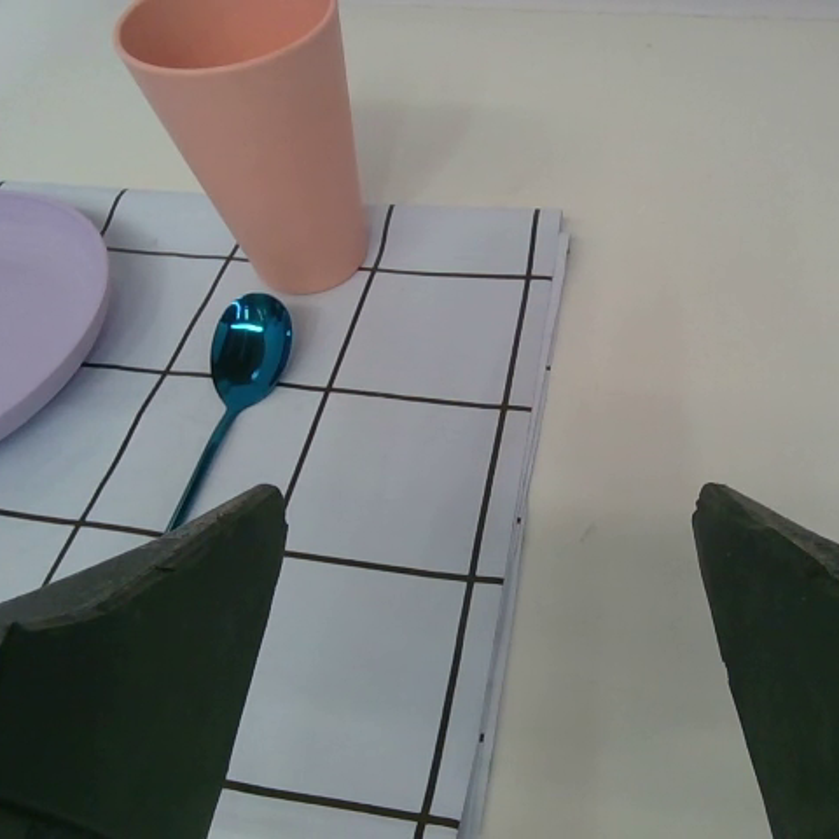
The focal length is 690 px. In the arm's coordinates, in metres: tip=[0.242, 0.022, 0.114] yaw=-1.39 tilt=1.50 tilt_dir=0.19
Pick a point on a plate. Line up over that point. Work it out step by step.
Plate: pixel (20, 263)
Going straight down, the gripper lands at: (512, 651)
Error right in the image: about -0.266 m
Error up in the image: about 0.212 m
Image right, in the arm's axes = (cos(yaw), sin(yaw)) = (cos(-1.39), sin(-1.39)) = (0.180, -0.984)
Image up, in the arm's axes = (-sin(yaw), cos(yaw)) = (0.984, 0.180)
Move = error right * image right + error up * image up = -0.266 * (0.180, -0.984) + 0.212 * (0.984, 0.180) = (0.161, 0.300) m
Target = tip + move = (0.242, 0.022) + (0.161, 0.300) = (0.403, 0.322) m
Length of the move = sqrt(0.161^2 + 0.300^2) = 0.340 m
Lined up already (within 0.02 m)? 0.340 >= 0.02, so no
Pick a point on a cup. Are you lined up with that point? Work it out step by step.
Cup: pixel (240, 77)
Going straight down, the gripper lands at: (512, 651)
Error right in the image: about -0.090 m
Error up in the image: about 0.173 m
Image right, in the arm's axes = (cos(yaw), sin(yaw)) = (cos(-1.39), sin(-1.39)) = (0.180, -0.984)
Image up, in the arm's axes = (-sin(yaw), cos(yaw)) = (0.984, 0.180)
Move = error right * image right + error up * image up = -0.090 * (0.180, -0.984) + 0.173 * (0.984, 0.180) = (0.154, 0.120) m
Target = tip + move = (0.242, 0.022) + (0.154, 0.120) = (0.396, 0.142) m
Length of the move = sqrt(0.154^2 + 0.120^2) = 0.195 m
Lined up (within 0.02 m)? 0.195 >= 0.02, so no
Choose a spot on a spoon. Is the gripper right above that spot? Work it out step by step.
Spoon: pixel (252, 341)
Going straight down, the gripper lands at: (512, 651)
Error right in the image: about -0.114 m
Error up in the image: about 0.134 m
Image right, in the arm's axes = (cos(yaw), sin(yaw)) = (cos(-1.39), sin(-1.39)) = (0.180, -0.984)
Image up, in the arm's axes = (-sin(yaw), cos(yaw)) = (0.984, 0.180)
Move = error right * image right + error up * image up = -0.114 * (0.180, -0.984) + 0.134 * (0.984, 0.180) = (0.111, 0.136) m
Target = tip + move = (0.242, 0.022) + (0.111, 0.136) = (0.353, 0.158) m
Length of the move = sqrt(0.111^2 + 0.136^2) = 0.176 m
Lined up (within 0.02 m)? 0.176 >= 0.02, so no
